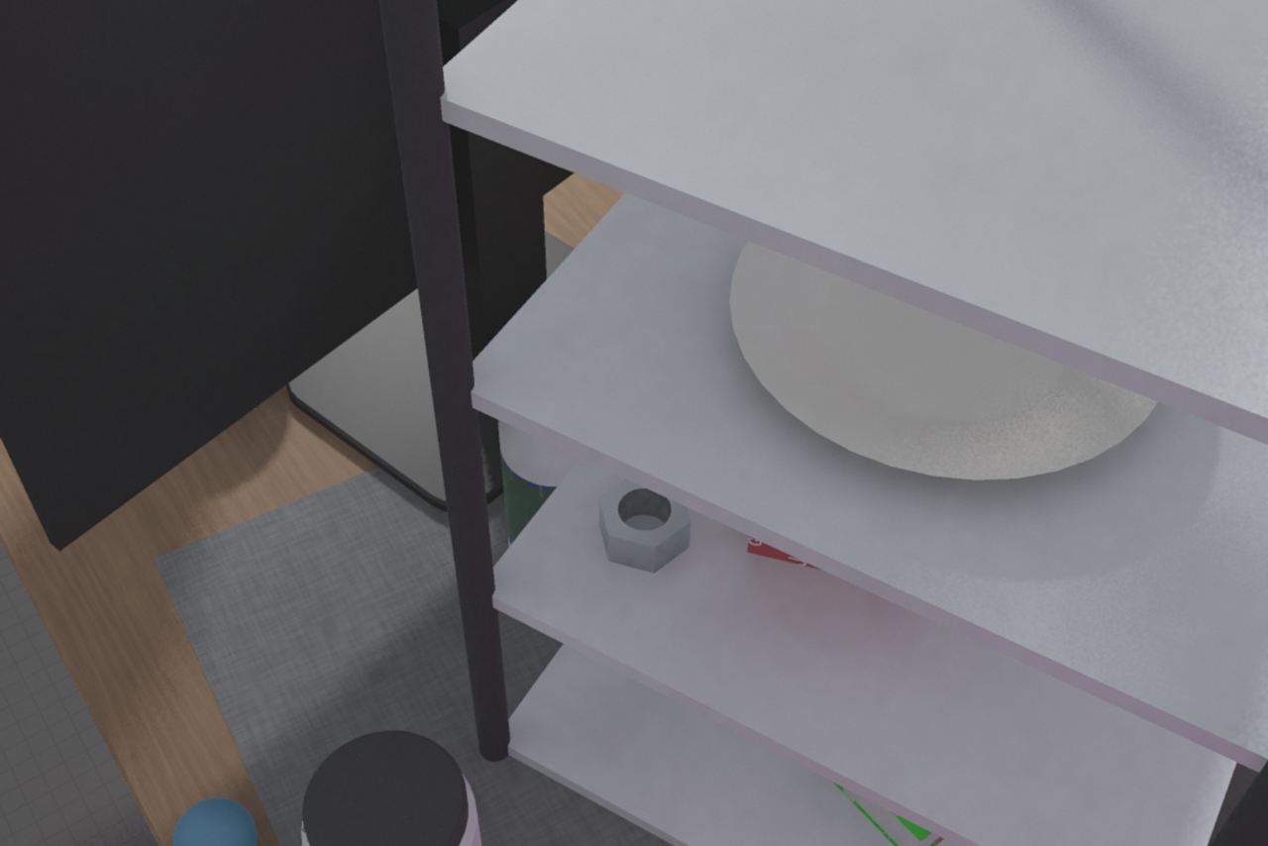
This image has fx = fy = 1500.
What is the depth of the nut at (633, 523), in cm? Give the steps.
True size ≈ 4.2 cm
Edges: (600, 515), (689, 539)
Apparent size = √((689 − 600)² + (539 − 515)²) = 92 px
Depth = focal length × true size ÷ apparent size = 1500 × 4.2 ÷ 92 = 68.5 cm
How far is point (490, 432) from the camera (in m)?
0.93
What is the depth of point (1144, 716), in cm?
49.7
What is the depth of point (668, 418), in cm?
57.1
